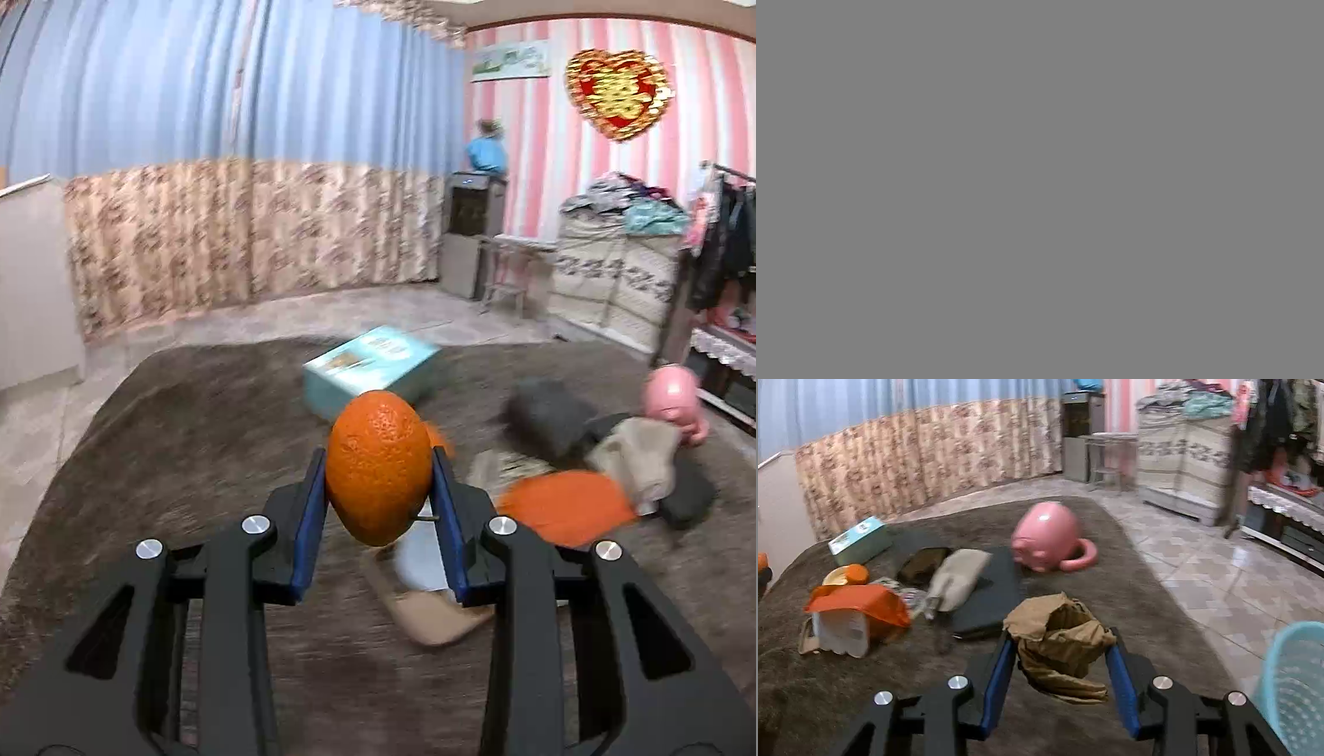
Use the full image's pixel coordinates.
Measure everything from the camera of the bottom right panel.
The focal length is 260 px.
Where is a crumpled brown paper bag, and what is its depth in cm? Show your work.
Location: (1062, 640)
Edges: (1013, 638), (1103, 654)
Size in the image = √((1103 − 1013)² + (654 − 638)²) = 91 px
Real size ≈ 3.9 cm
Distance from the camera = focal length × real size ÷ size in the image = 260 × 3.9 ÷ 91 = 11.1 cm
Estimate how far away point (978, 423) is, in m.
2.18
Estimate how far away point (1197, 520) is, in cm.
178.7
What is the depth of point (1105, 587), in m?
0.29
